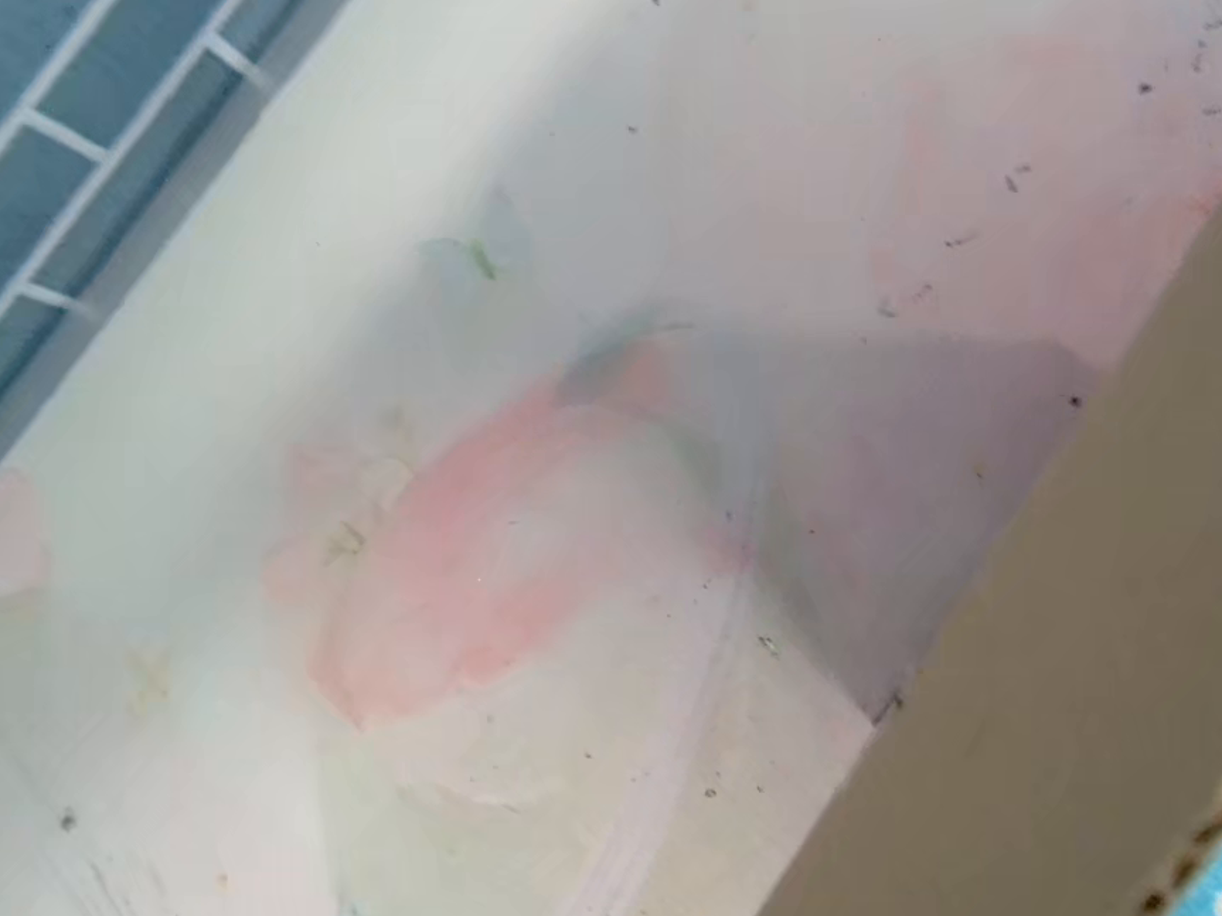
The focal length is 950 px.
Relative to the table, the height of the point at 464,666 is 0.0cm.
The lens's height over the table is 31.0cm.
